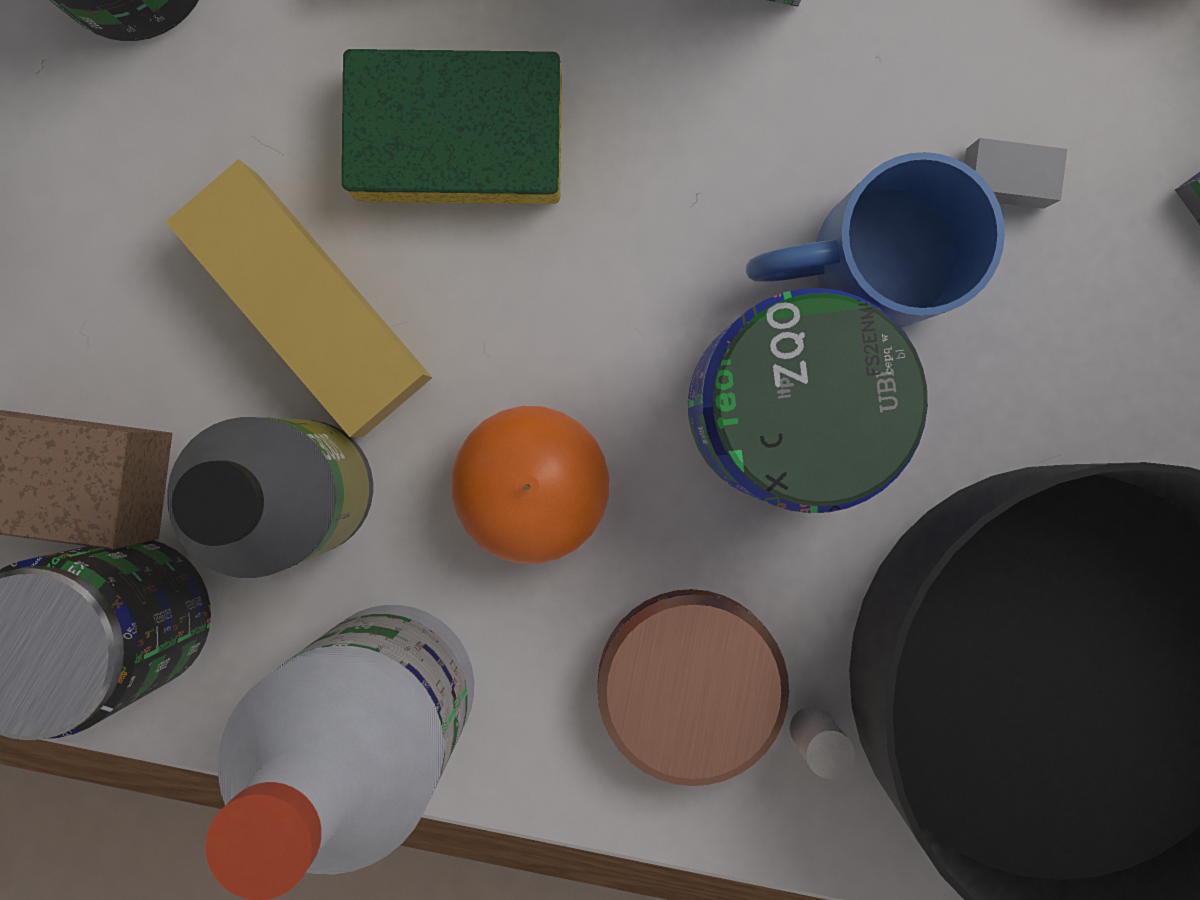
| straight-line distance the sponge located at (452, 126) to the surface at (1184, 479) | 343 millimetres. |
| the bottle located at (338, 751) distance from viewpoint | 540 millimetres. |
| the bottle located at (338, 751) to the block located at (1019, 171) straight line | 403 millimetres. |
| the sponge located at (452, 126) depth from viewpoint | 731 millimetres. |
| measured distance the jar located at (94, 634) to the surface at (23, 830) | 680 millimetres. |
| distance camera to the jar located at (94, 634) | 623 millimetres. |
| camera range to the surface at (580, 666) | 772 millimetres. |
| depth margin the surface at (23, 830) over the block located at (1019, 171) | 484 millimetres. |
